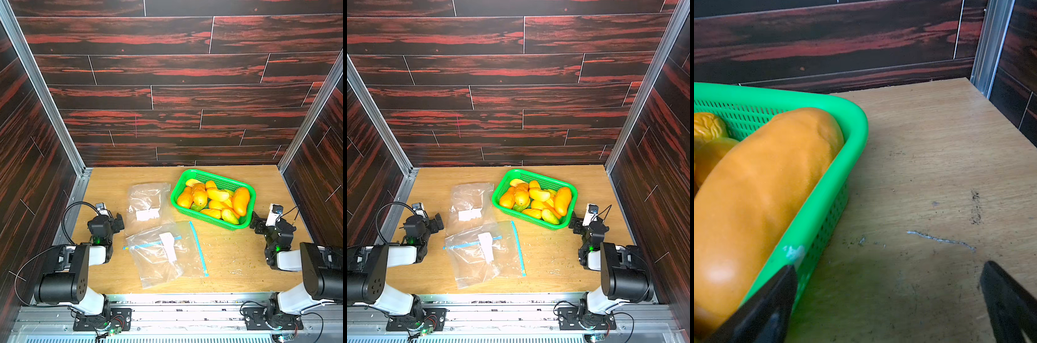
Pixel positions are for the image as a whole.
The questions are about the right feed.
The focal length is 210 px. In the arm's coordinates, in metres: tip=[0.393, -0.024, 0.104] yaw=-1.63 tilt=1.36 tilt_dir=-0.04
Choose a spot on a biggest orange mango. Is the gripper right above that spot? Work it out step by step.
Biggest orange mango: pixel (756, 203)
Spot straight below the gripper: (891, 334)
Error right in the picture ~ -0.079 m
Error up in the picture ~ 0.038 m
Picture right, in the arm's axes = (cos(yaw), sin(yaw)) = (cos(-1.63), sin(-1.63)) = (-0.059, -0.998)
Picture up, in the arm's axes = (-sin(yaw), cos(yaw)) = (0.998, -0.059)
Move = error right * picture right + error up * picture up = -0.079 * (-0.059, -0.998) + 0.038 * (0.998, -0.059) = (0.043, 0.077) m
New position = tip + move = (0.393, -0.024) + (0.043, 0.077) = (0.436, 0.053) m
Distance to move = sqrt(0.043**2 + 0.077**2) = 0.088 m
Lined up (within 0.02 m)? 0.088 >= 0.02, so no
